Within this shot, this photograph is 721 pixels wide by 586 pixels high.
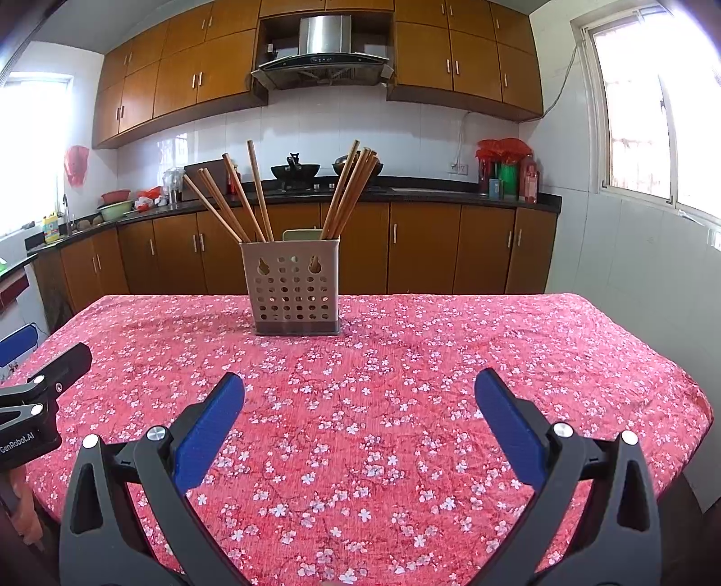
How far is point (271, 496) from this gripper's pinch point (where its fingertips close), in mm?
154

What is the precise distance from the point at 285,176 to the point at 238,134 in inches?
28.77

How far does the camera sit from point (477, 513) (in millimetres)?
154

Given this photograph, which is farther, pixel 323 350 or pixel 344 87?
pixel 344 87

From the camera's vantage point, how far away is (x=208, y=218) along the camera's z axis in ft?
4.769

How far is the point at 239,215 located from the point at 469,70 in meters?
1.786

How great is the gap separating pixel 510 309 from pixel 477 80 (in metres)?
1.765

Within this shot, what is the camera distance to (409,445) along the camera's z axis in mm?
229

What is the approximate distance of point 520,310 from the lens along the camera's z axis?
1.621 feet

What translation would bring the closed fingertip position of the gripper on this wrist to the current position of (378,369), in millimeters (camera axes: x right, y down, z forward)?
(22, 59, 208)

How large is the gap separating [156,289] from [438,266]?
194.5cm

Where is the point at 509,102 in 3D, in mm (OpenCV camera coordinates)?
(1045, -1333, 1402)

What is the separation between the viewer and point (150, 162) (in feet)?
5.805

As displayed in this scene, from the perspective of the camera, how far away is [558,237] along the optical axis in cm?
154.5

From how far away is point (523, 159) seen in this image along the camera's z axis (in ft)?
5.327

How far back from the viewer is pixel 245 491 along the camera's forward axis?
0.173 meters

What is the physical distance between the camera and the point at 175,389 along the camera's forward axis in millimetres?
273

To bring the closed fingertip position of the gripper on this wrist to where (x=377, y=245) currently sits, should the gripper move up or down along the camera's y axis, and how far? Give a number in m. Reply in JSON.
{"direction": "up", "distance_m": 0.307}

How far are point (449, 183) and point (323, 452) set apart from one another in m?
2.161

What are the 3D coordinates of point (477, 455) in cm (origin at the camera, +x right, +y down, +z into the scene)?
(10.9, 15.0, 20.9)

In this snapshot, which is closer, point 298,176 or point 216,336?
point 216,336

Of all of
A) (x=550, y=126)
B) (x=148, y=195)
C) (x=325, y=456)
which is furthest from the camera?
(x=148, y=195)

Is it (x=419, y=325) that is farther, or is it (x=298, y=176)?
(x=298, y=176)

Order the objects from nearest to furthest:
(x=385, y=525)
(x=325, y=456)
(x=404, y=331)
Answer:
(x=385, y=525) < (x=325, y=456) < (x=404, y=331)

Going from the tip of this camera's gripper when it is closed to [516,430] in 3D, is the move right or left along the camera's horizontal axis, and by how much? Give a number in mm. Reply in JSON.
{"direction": "right", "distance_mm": 49}

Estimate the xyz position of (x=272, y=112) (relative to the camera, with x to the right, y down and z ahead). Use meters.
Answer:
(-0.667, -1.380, 1.725)

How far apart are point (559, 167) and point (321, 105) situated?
5.854ft
